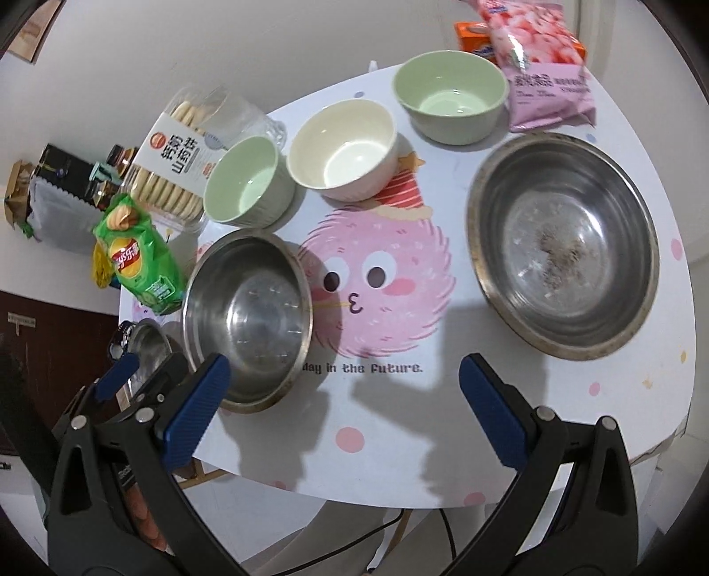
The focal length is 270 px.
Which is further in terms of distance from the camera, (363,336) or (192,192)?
(192,192)

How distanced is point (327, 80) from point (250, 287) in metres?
0.922

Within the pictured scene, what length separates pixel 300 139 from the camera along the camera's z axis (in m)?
0.258

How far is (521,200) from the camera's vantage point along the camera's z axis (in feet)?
0.663

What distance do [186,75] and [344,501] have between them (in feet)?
4.022

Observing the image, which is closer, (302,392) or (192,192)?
(302,392)

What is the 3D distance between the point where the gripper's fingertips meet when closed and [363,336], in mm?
119

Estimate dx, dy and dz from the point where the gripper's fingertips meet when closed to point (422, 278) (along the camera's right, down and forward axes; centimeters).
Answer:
(6.9, -3.7, 10.6)

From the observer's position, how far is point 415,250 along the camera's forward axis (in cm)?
24.3

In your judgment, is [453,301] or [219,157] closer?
[453,301]

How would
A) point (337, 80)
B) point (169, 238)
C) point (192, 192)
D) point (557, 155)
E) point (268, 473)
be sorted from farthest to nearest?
point (337, 80), point (169, 238), point (192, 192), point (268, 473), point (557, 155)

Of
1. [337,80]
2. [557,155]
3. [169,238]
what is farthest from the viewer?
[337,80]

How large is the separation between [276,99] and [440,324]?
3.504 feet

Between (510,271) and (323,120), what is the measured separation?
0.239 meters

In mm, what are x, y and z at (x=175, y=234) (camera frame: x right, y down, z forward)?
(-296, -78, 413)

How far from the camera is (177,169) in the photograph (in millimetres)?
314

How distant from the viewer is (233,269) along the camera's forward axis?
29.7cm

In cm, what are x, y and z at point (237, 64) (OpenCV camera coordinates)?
(-37.4, -75.9, 68.7)

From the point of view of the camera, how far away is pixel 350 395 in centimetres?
23.9

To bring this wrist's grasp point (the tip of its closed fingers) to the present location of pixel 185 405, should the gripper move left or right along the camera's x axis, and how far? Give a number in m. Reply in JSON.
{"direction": "left", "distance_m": 0.051}

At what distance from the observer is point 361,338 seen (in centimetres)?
24.7

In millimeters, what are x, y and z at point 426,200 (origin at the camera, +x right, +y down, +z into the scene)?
(81, -75, 247)

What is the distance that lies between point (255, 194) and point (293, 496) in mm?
1233

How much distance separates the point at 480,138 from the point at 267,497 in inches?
58.55

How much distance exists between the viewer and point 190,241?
38.6cm

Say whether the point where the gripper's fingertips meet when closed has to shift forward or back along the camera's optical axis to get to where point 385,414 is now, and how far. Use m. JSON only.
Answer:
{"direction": "forward", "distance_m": 0.093}

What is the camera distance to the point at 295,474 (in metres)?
0.241
